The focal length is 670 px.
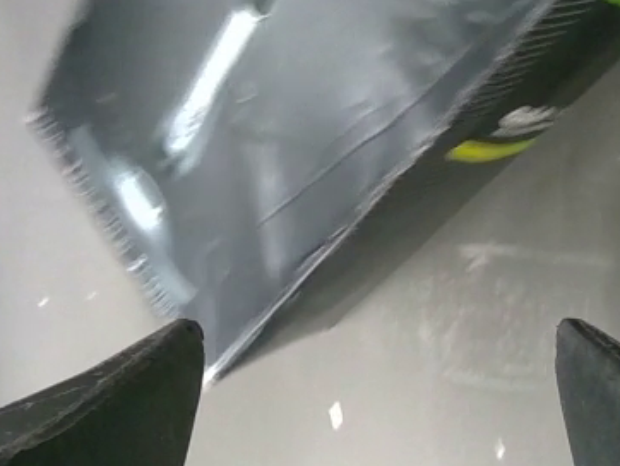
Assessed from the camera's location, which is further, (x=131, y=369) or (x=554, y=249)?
(x=554, y=249)

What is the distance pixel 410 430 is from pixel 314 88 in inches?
4.78

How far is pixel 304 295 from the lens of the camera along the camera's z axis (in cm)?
15.9

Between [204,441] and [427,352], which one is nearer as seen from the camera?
[427,352]

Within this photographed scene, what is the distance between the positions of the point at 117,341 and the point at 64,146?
13.5 cm

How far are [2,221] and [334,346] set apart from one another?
21.8 centimetres

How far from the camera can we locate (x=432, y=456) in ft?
0.68

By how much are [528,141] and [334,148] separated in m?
0.05

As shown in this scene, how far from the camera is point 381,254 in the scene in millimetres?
169

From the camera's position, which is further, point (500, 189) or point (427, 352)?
point (427, 352)

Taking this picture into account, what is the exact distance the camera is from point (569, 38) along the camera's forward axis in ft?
0.37

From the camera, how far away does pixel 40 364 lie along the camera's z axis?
14.61 inches

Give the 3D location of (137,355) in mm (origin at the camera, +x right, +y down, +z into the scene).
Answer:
(-30, 21, 121)

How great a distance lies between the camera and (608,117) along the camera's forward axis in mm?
148

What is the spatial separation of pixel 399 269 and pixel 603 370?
0.299 feet

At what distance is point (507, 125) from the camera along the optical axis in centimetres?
13.2

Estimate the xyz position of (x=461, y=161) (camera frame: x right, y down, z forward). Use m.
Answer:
(0.031, -0.015, 0.136)

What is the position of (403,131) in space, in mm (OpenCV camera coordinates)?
(18, -19, 125)

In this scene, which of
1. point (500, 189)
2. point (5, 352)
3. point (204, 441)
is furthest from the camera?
point (5, 352)

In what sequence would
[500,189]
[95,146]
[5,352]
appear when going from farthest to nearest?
[5,352], [95,146], [500,189]

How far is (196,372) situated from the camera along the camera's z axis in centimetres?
14.6

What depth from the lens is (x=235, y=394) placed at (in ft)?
0.87

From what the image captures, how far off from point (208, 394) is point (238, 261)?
0.424 feet
